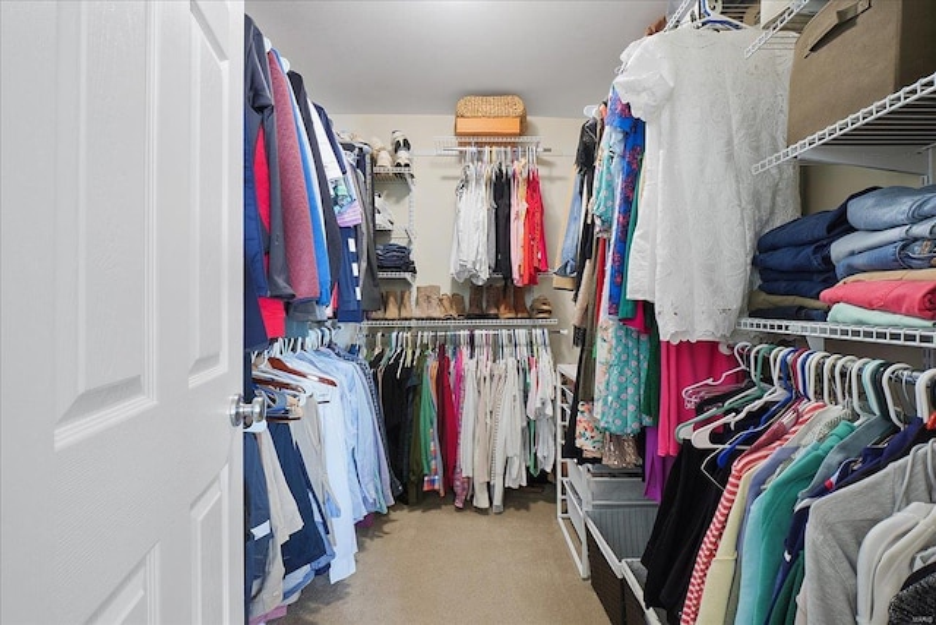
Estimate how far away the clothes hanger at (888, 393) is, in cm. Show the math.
Edge pixels: (900, 362), (893, 423)
Real size: about 10.3 cm
Apparent size = sqrt((900 - 893)^2 + (423 - 362)^2) = 61 px
Focal length: about 530 px
Depth = focal length * real size / apparent size = 530 * 10.3 / 61 = 89.5 cm
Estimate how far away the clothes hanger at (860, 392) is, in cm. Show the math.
Edge pixels: (858, 358), (861, 418)
Real size: about 10.9 cm
Apparent size = sqrt((861 - 858)^2 + (418 - 358)^2) = 60 px
Depth = focal length * real size / apparent size = 530 * 10.9 / 60 = 96.3 cm
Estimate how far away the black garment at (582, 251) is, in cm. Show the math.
Edge pixels: (589, 216), (575, 302)
Real size: about 33.2 cm
Apparent size = sqrt((589 - 575)^2 + (302 - 216)^2) = 87 px
Depth = focal length * real size / apparent size = 530 * 33.2 / 87 = 202.3 cm
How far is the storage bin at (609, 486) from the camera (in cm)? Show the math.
Edge pixels: (566, 484), (643, 491)
Real size: about 31.1 cm
Apparent size = sqrt((643 - 566)^2 + (491 - 484)^2) = 77 px
Depth = focal length * real size / apparent size = 530 * 31.1 / 77 = 214.1 cm
